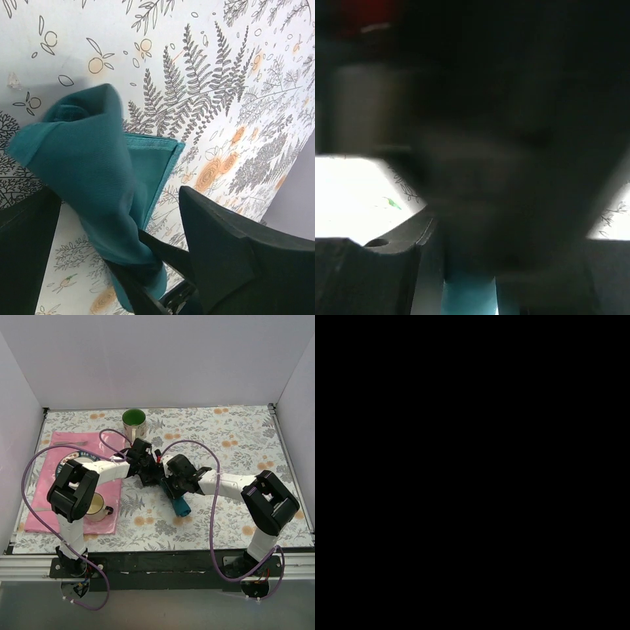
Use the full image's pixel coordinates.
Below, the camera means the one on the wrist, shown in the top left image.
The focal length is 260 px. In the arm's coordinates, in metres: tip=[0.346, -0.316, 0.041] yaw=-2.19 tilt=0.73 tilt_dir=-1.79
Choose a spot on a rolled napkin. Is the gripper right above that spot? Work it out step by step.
Rolled napkin: at (93, 164)
Spot straight below the gripper: (94, 171)
Offset right in the picture ≈ -0.024 m
Offset up in the picture ≈ 0.037 m
Picture right, in the arm's axes = (cos(yaw), sin(yaw)) = (cos(-2.19), sin(-2.19)) = (-0.580, -0.814)
Picture up, in the arm's axes = (-sin(yaw), cos(yaw)) = (0.814, -0.580)
Move = offset right * picture right + offset up * picture up = -0.024 * (-0.580, -0.814) + 0.037 * (0.814, -0.580) = (0.044, -0.002) m
Goal = tip + move = (0.346, -0.316) + (0.044, -0.002) = (0.390, -0.318) m
Length of the move = sqrt(0.044^2 + (-0.002)^2) = 0.044 m
Lined up (within 0.02 m)? 0.044 >= 0.02, so no
